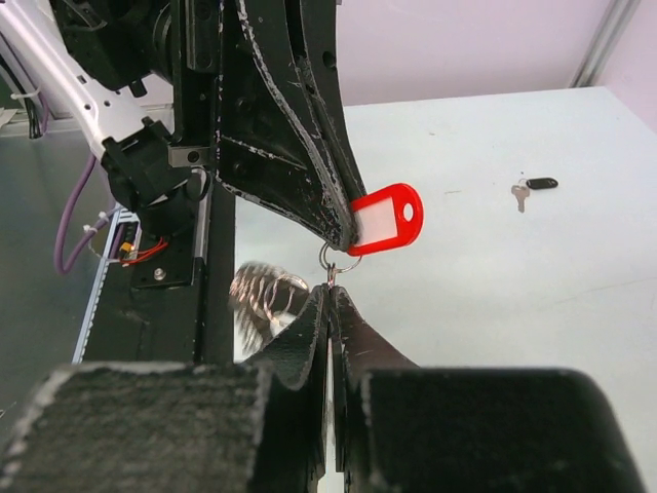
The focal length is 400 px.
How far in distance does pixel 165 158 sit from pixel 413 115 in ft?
1.437

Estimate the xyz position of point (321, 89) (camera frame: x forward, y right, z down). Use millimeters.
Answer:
(173, -5, -69)

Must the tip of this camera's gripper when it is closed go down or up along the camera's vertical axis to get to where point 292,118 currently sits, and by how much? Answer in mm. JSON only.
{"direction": "up", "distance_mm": 69}

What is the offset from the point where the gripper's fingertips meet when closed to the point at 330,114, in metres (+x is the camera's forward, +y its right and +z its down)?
(0.021, 0.000, -0.074)

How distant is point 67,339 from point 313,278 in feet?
0.928

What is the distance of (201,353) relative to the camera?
43.6 centimetres

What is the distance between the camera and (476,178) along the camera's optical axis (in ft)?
1.969

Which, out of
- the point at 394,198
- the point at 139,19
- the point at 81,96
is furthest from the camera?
the point at 81,96

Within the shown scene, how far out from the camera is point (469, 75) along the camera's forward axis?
0.760 meters

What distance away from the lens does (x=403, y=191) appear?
0.450ft

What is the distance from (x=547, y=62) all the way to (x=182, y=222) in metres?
0.728

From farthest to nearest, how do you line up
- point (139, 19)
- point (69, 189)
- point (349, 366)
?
1. point (69, 189)
2. point (139, 19)
3. point (349, 366)

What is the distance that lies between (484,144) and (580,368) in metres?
0.377

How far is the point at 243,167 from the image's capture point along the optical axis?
0.646ft

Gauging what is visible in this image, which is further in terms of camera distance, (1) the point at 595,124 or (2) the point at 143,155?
(1) the point at 595,124

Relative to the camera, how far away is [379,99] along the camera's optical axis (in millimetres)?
776

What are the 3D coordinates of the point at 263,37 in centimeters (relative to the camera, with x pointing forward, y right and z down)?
(16.0, -2.8, -8.5)

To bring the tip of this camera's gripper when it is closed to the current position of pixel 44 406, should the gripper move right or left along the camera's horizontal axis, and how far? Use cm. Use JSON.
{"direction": "left", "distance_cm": 2.2}

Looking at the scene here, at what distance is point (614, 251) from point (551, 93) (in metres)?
0.376

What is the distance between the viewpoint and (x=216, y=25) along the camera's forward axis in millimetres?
167

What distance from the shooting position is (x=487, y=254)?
51.3 cm

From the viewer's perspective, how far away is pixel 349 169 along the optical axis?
0.165 m

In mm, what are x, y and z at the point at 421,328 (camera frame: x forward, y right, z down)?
(450, 99, 89)

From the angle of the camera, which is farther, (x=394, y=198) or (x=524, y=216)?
(x=524, y=216)

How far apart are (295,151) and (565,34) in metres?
0.784

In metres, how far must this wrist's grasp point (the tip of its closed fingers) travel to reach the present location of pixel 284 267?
0.358
